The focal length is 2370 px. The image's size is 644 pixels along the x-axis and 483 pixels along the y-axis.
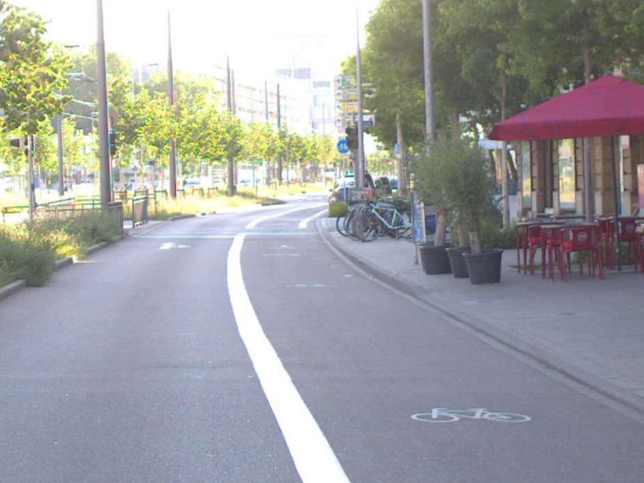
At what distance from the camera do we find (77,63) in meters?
56.2

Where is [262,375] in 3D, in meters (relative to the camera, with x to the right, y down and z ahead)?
(-0.50, 1.12, 19.98)

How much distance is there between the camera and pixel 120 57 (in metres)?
69.9

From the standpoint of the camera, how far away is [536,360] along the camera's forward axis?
21778mm

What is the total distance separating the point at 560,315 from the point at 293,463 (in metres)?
13.8

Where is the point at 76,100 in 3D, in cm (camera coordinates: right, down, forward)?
(-593, -338, 5681)

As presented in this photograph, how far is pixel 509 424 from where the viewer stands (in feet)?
52.8

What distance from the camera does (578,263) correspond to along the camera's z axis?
3470 cm

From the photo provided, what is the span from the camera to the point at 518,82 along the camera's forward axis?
45.2m

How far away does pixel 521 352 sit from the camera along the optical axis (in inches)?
898

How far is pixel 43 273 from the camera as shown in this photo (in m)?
35.1

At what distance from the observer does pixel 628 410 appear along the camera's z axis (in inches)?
674

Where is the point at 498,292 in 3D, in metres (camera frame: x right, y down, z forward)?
(2.39, 0.68, 32.25)
